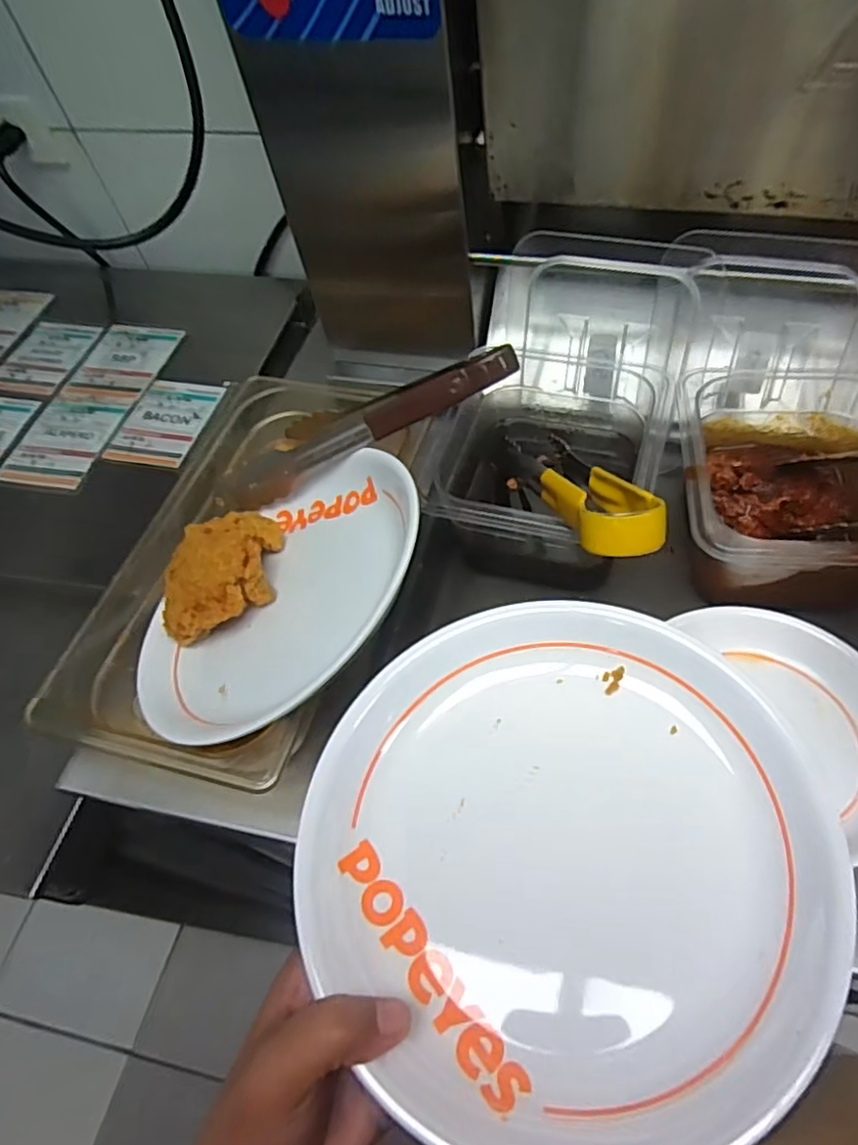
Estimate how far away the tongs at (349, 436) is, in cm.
46.8
